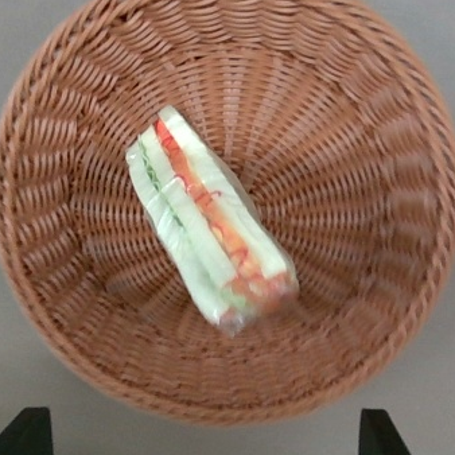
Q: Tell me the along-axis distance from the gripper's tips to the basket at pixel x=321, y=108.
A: About 20.1 centimeters along the axis.
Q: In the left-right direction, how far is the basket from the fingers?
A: 6.1 centimeters right, approximately.
